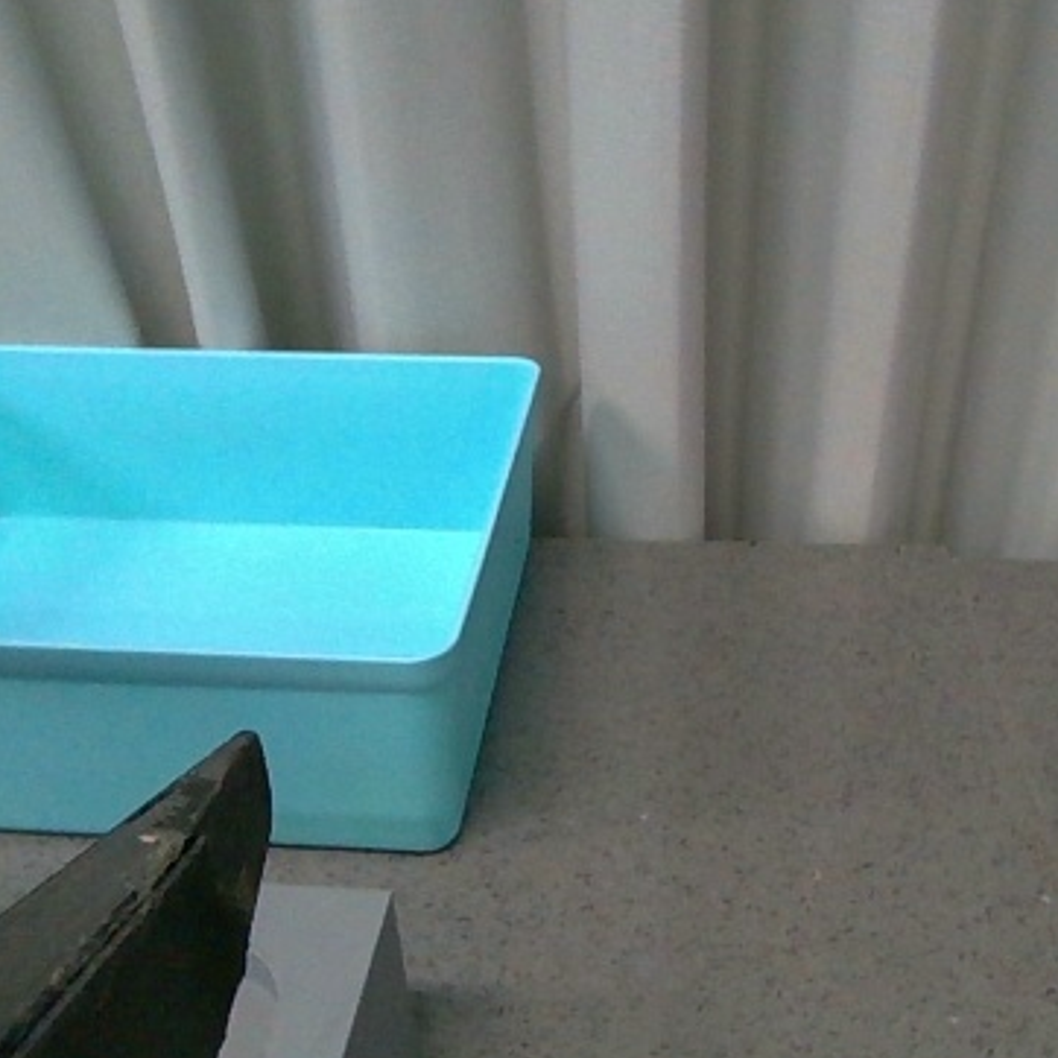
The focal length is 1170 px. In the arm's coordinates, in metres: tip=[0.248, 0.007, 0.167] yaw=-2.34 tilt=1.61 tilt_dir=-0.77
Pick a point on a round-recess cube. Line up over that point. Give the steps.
Round-recess cube: pixel (311, 1053)
Spot straight below the gripper: below the picture
Offset right in the picture ≈ -0.089 m
Offset up in the picture ≈ 0.110 m
Picture right, in the arm's axes = (cos(yaw), sin(yaw)) = (cos(-2.34), sin(-2.34)) = (-0.696, -0.718)
Picture up, in the arm's axes = (-sin(yaw), cos(yaw)) = (0.718, -0.696)
Move = offset right × picture right + offset up × picture up = -0.089 × (-0.696, -0.718) + 0.110 × (0.718, -0.696) = (0.141, -0.013) m
Target = tip + move = (0.248, 0.007) + (0.141, -0.013) = (0.389, -0.006) m
Length of the move = √(0.141² + (-0.013)²) = 0.142 m
Already lined up (within 0.02 m)? 0.142 ≥ 0.02, so no
